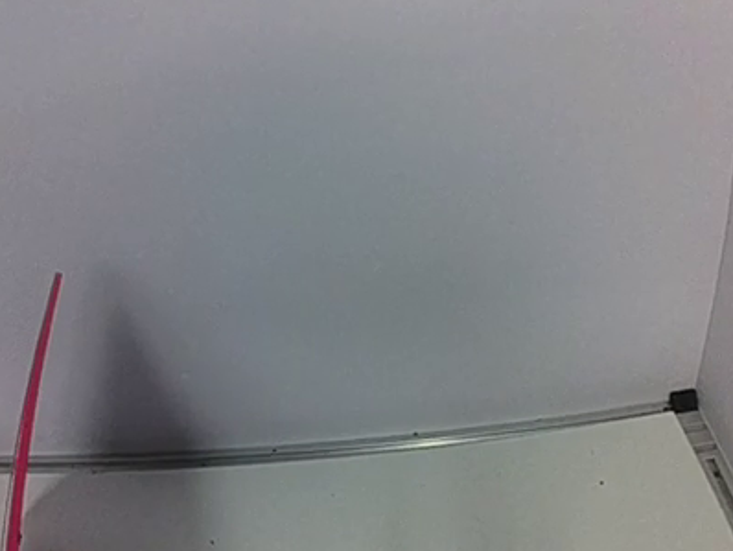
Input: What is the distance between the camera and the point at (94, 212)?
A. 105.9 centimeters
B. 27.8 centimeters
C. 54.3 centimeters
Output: C. 54.3 centimeters
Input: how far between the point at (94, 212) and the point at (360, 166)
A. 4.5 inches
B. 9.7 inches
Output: B. 9.7 inches
